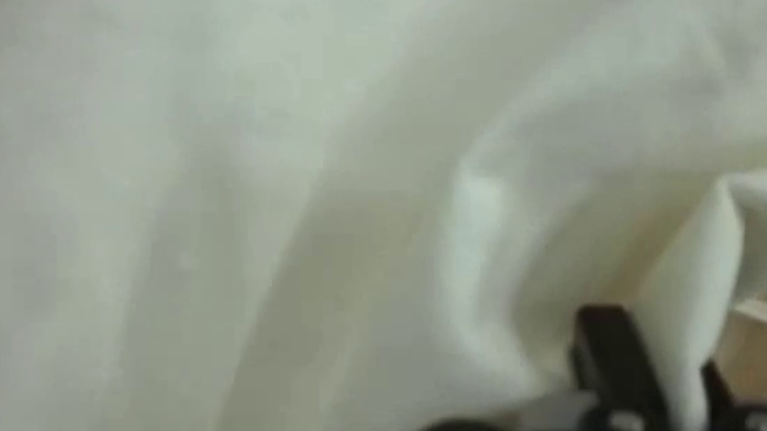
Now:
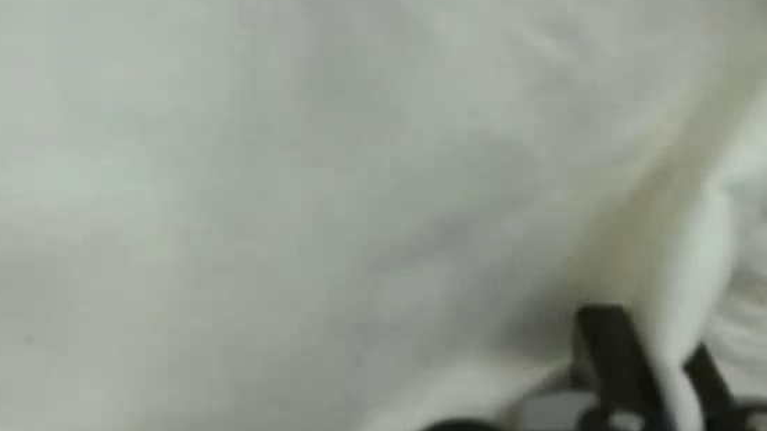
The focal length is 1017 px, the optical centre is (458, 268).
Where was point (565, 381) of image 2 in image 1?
moved
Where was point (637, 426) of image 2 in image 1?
on the gripper
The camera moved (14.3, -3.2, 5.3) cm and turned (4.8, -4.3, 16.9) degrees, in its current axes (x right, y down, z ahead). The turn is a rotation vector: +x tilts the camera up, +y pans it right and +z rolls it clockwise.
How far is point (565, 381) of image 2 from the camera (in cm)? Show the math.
Same point in image 1: it moved, so can't triangulate
Estimated depth ≈ 17.9 cm
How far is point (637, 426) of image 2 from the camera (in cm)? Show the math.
Same point in image 1: it moves with the camera, so can't triangulate
Estimated depth ≈ 12.6 cm
